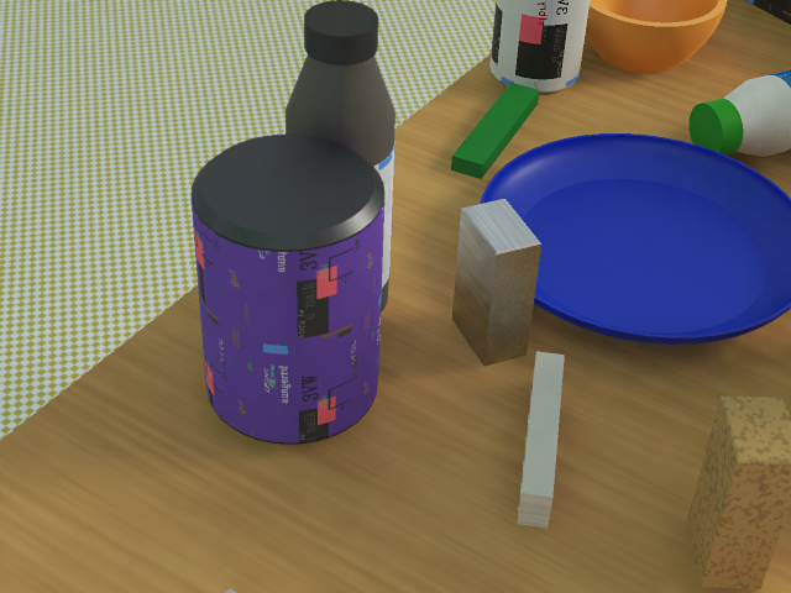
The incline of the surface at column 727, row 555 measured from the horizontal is 90°.
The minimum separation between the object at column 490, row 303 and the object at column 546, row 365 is 1.6 centimeters.
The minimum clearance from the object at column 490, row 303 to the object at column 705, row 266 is 0.5 centimeters.
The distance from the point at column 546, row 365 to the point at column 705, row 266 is 12.4 centimeters.
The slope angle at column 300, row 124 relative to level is 71°.
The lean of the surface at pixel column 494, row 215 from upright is 90°.
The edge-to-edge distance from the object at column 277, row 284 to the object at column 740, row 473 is 13.8 centimeters.
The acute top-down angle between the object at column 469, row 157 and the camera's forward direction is 24°.
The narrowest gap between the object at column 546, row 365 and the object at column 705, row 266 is 2.3 centimeters.
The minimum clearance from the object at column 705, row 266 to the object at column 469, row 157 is 2.0 centimeters.
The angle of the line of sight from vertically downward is 50°.
